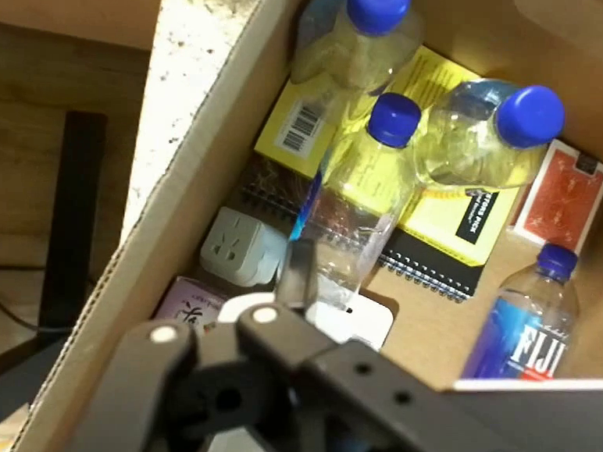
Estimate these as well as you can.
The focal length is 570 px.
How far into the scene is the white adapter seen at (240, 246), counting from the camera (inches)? 17.0in
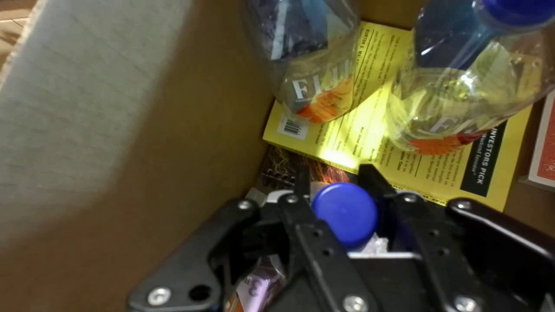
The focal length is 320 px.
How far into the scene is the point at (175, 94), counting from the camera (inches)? 6.7in
